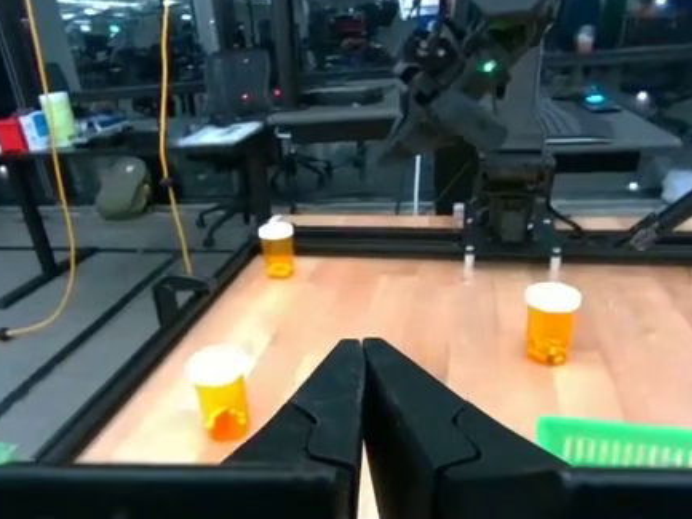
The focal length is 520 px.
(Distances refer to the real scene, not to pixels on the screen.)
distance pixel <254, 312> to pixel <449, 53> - 352 millimeters
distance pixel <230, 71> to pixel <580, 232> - 2961 millimeters
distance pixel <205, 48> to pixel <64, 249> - 1663 millimeters
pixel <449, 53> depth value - 490 millimeters
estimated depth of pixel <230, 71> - 3243 millimeters
